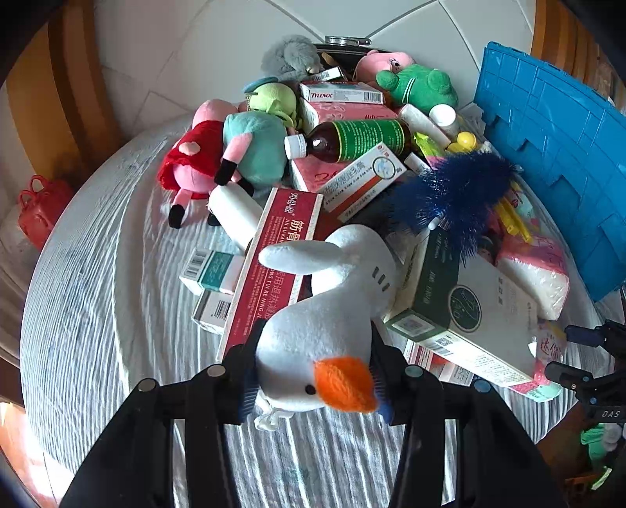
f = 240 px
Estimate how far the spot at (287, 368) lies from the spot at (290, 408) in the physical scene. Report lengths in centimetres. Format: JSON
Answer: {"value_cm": 2.0}
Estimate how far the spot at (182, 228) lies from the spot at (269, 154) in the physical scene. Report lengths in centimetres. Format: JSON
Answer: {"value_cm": 14.6}
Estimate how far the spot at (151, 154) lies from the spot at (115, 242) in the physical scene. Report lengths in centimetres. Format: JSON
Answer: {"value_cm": 28.2}
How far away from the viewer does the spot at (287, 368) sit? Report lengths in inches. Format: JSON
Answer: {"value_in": 3.3}
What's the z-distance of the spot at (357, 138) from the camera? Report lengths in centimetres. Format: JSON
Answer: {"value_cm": 23.2}
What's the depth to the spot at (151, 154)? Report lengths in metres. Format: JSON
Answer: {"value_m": 0.421}
